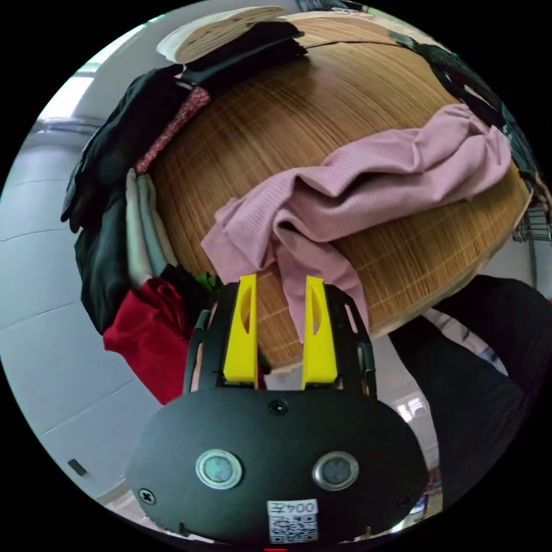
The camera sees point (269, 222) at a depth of 0.236 metres.
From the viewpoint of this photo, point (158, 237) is 0.384 metres away.
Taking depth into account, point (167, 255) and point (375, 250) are 0.520 metres apart.
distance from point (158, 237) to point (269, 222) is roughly 0.370 metres
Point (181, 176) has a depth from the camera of 0.381 metres.
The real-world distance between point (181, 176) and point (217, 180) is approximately 0.154 metres.
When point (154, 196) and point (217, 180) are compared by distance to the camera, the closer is point (217, 180).
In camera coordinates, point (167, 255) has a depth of 0.394 metres.
